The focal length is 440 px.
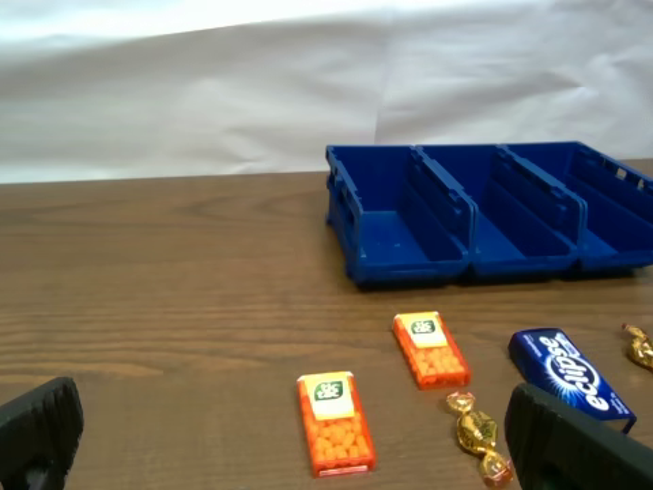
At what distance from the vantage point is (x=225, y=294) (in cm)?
38.8

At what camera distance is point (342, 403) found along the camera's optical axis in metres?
0.28

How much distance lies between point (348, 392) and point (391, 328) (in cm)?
8.9

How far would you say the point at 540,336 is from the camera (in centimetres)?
32.9

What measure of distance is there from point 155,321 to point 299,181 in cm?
31.1

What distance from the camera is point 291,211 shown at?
529 millimetres

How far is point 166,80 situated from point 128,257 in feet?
0.78

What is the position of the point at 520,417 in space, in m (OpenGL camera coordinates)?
(0.038, -0.034, -0.090)

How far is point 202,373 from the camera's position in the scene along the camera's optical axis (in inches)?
12.25

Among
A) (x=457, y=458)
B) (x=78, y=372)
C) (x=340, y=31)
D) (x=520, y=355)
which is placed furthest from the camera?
(x=340, y=31)

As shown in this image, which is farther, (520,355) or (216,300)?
(216,300)

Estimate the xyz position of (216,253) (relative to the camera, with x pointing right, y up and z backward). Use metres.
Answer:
(-0.112, -0.009, -0.443)

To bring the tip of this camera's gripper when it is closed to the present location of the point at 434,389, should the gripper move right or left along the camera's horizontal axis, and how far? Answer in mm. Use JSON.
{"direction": "right", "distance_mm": 84}

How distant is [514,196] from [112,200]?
18.28 inches

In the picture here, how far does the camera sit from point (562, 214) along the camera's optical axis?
1.359ft

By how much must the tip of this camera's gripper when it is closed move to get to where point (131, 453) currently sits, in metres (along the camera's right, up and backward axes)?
(-0.109, -0.090, -0.158)

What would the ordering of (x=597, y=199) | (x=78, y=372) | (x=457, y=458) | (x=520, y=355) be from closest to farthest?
(x=457, y=458)
(x=78, y=372)
(x=520, y=355)
(x=597, y=199)

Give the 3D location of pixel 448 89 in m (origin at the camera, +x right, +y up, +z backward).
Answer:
(0.159, 0.205, -0.598)

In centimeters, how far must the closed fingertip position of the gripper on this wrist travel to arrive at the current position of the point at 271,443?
19.6

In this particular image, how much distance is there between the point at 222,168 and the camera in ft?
1.97

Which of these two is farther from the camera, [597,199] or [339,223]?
[597,199]

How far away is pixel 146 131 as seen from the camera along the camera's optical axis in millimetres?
555

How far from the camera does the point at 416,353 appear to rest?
330mm

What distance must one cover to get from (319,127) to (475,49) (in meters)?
0.22

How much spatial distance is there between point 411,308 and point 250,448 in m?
0.19

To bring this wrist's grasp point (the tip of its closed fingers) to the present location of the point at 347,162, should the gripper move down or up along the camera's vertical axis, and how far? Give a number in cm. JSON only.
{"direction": "up", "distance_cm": 12.6}

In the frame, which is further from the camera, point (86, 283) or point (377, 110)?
point (377, 110)
